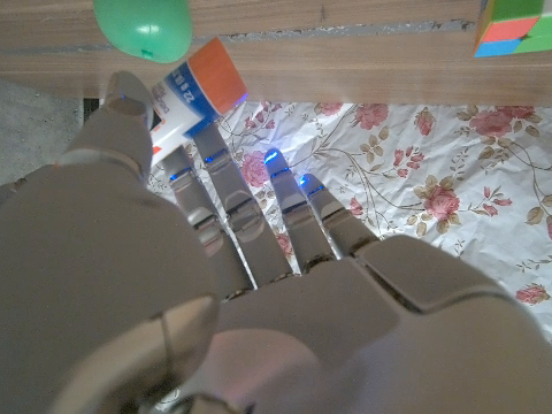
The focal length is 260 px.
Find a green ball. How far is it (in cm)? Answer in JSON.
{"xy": [144, 24], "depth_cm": 18.3}
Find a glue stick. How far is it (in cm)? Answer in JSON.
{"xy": [188, 102], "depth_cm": 12.1}
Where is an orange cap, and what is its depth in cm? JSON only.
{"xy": [211, 62], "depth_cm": 12.0}
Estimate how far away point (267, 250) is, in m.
0.113
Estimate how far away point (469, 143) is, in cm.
46.9
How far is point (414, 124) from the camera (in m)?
0.500
